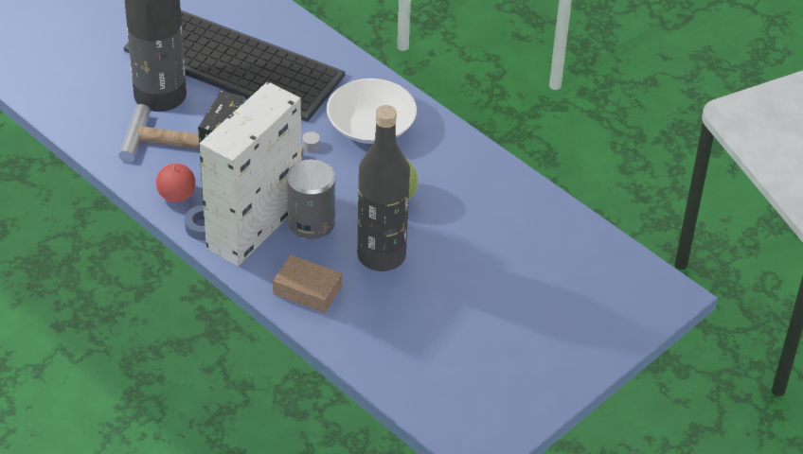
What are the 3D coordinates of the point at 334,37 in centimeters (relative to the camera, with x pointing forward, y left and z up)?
(334.5, 11.5, 32.8)

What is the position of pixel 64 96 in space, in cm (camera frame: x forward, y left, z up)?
(322.4, 56.0, 21.8)

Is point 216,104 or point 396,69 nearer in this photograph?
point 216,104

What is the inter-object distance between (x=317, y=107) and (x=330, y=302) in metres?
0.43

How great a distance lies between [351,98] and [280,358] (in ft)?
3.00

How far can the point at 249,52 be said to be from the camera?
10.782ft

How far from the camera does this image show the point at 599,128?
4471 millimetres

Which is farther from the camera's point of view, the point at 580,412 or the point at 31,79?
the point at 31,79

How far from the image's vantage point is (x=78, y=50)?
10.834 feet

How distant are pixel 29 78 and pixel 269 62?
0.40 m

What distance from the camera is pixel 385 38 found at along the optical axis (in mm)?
4663

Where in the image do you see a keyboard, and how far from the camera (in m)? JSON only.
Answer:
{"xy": [252, 64], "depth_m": 3.270}

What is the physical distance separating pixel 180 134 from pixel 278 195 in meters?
0.24

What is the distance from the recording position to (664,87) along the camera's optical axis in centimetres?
457.2

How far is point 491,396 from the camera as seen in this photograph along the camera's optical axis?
2.82m

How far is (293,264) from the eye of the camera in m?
2.94

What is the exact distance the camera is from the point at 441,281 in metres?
2.97

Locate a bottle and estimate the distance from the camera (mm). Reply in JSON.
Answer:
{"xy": [383, 198], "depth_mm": 2859}

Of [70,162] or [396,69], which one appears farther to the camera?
[396,69]
